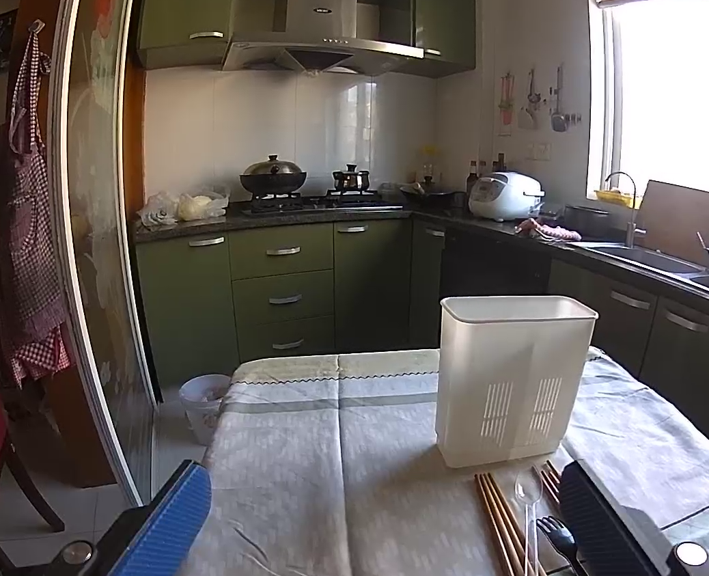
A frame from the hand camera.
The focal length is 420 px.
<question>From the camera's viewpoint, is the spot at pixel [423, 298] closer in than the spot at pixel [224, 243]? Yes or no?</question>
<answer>No</answer>
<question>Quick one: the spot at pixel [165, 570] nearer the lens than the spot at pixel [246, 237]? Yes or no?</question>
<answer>Yes</answer>
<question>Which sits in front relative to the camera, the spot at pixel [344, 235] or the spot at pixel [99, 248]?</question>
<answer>The spot at pixel [99, 248]</answer>
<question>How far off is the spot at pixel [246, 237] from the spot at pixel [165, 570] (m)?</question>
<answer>1.75 meters</answer>
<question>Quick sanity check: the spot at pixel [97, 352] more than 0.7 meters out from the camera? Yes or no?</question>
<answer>Yes</answer>
